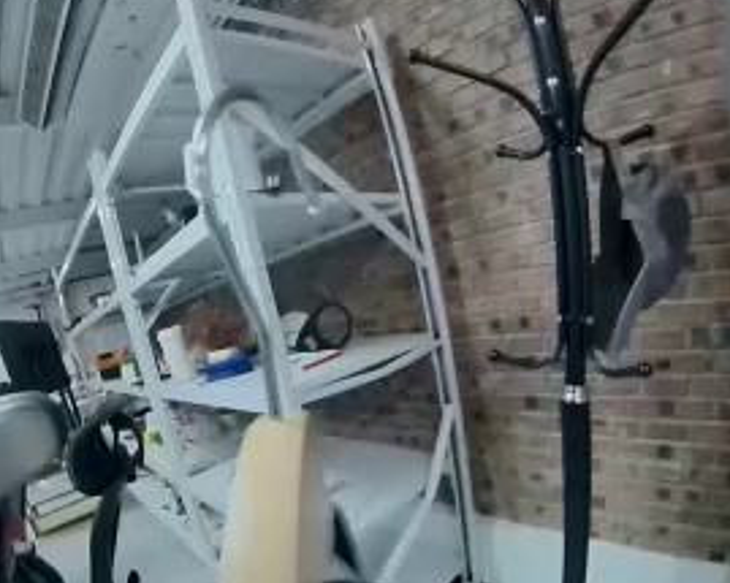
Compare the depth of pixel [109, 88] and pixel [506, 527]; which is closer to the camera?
pixel [506, 527]
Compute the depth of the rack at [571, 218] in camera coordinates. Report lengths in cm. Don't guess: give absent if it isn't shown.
58
